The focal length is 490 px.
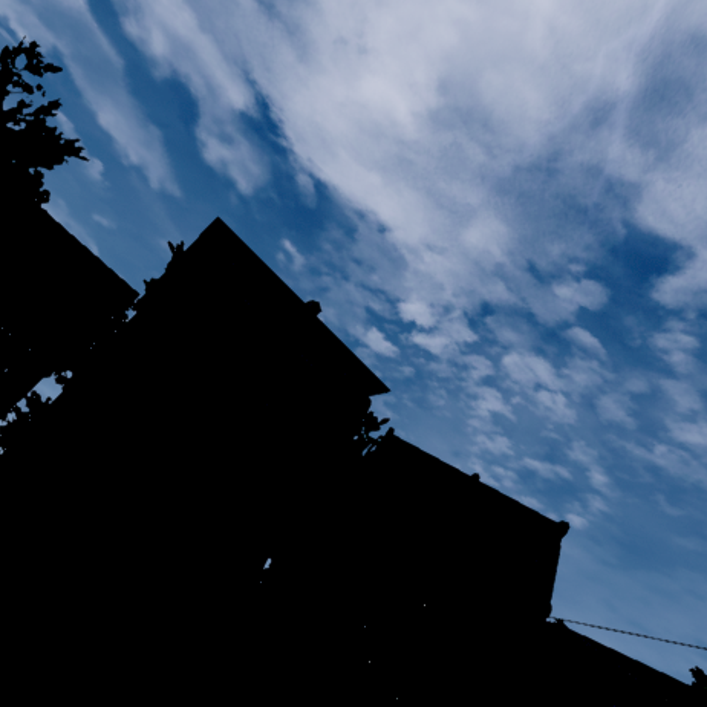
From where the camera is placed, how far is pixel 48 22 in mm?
75255

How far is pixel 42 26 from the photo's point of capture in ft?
246

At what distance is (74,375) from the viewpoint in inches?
535

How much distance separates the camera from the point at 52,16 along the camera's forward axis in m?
75.3

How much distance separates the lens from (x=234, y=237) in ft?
69.8
